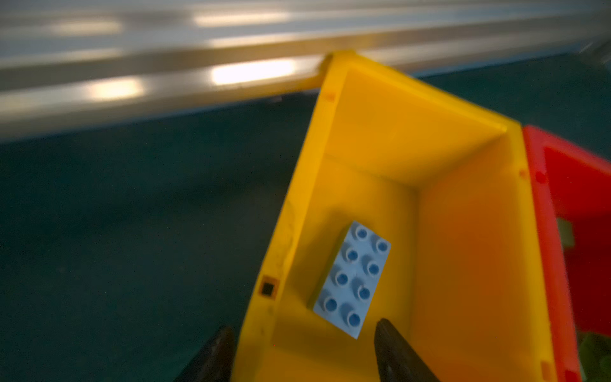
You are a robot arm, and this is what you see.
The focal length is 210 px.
<question>which direction should the gripper slide sideways so it gets farther from the yellow bin located at (412,162)?</question>
<answer>left</answer>
<question>To bring the light blue lego located at (344,297) into line with the stationary gripper, toward which side of the picture should it be moved?</question>
<answer>left</answer>
<question>Is it true that advancing the gripper 0.05 metres would make its fingertips undershoot the yellow bin located at (412,162)? Answer yes or no.</question>
<answer>yes</answer>
